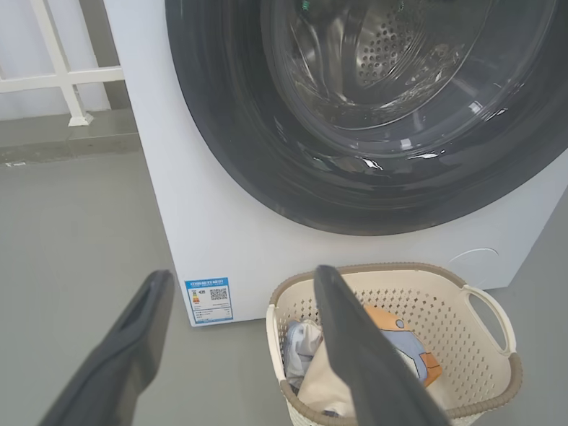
What's the range from the camera to the basket @ (484, 366)?

45.6cm

What's the range from the camera to the spot at (222, 172)?

40.4cm

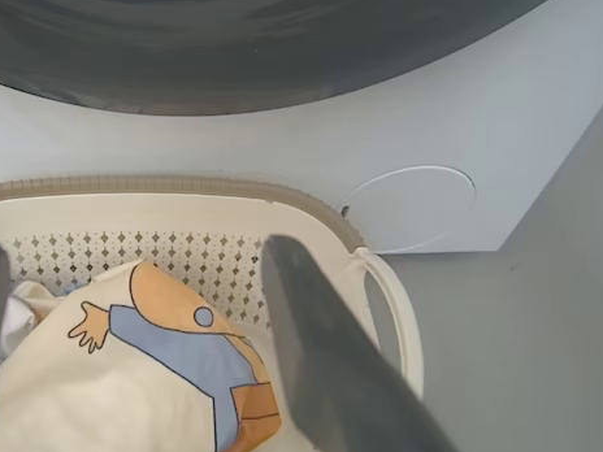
What's the range from the camera to the spot at (269, 172)?

44.1cm

What's the range from the camera to the washing machine door @ (155, 16)?

28.3cm

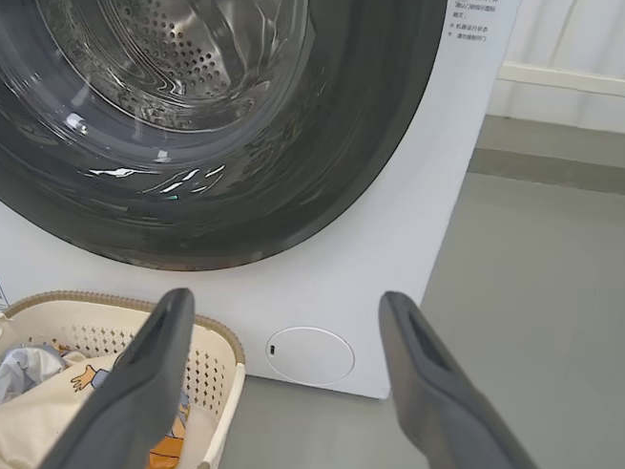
What's the range from the camera to the spot at (378, 409)?

59.0cm

What's the range from the camera to the spot at (570, 306)?

80.5cm

